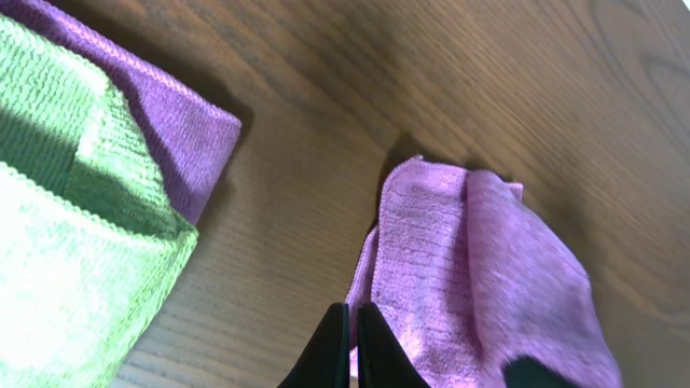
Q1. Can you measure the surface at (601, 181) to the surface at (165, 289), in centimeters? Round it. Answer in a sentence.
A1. The surface at (165, 289) lies at a distance from the surface at (601, 181) of about 38 centimeters.

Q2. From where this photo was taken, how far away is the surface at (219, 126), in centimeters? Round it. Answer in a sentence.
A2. The surface at (219, 126) has a depth from the camera of 16 centimeters.

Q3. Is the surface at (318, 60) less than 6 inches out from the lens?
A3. No

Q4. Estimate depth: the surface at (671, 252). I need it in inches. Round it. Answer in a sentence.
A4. Looking through the camera, the surface at (671, 252) is about 16 inches away.

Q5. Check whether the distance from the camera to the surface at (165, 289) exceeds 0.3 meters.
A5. No

